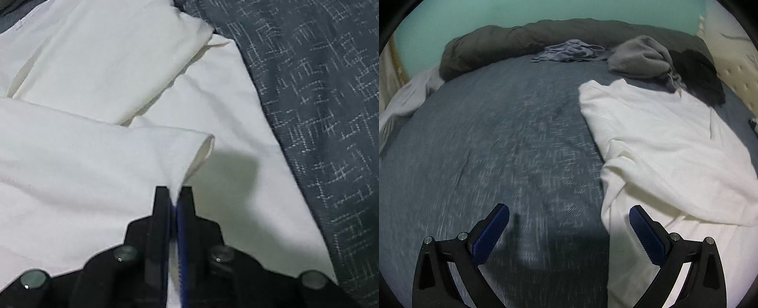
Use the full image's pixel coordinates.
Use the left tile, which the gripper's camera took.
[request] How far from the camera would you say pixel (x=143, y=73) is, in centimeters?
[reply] approximately 20.8 cm
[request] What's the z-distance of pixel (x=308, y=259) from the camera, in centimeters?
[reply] approximately 12.6 cm
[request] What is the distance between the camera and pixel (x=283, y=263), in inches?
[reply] approximately 5.2 in
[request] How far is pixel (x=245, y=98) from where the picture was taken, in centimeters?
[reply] approximately 17.5 cm
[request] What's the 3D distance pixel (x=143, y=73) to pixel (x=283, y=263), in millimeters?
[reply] approximately 158 mm
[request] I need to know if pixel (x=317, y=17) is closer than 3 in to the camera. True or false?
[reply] false
